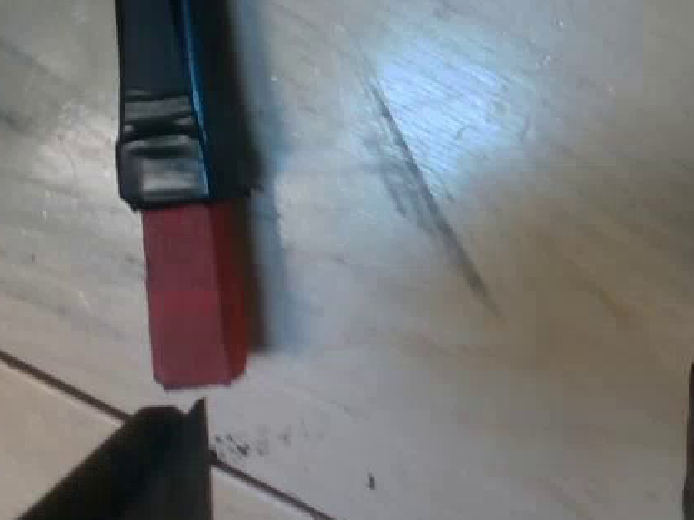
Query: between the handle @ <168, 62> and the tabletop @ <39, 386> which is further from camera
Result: the tabletop
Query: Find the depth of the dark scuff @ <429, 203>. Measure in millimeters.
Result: 273 millimeters
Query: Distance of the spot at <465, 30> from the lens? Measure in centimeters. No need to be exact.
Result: 26 centimeters
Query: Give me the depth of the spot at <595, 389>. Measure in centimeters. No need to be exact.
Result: 27 centimeters
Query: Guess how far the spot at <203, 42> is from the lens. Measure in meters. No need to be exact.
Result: 0.26 meters
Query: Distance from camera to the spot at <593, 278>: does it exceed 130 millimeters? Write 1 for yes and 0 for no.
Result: 1
